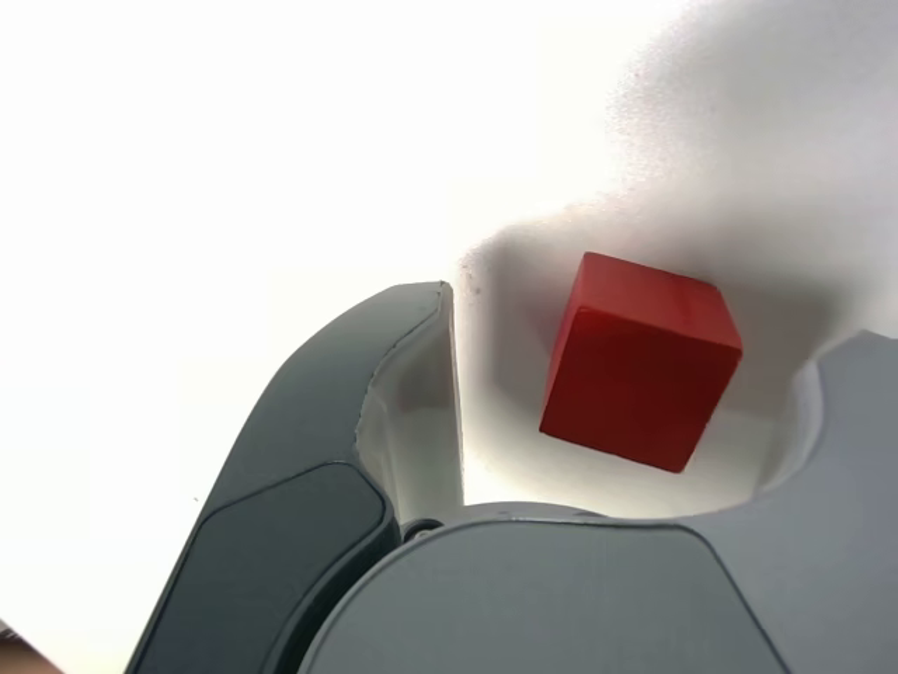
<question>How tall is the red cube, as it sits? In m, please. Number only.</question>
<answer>0.043</answer>
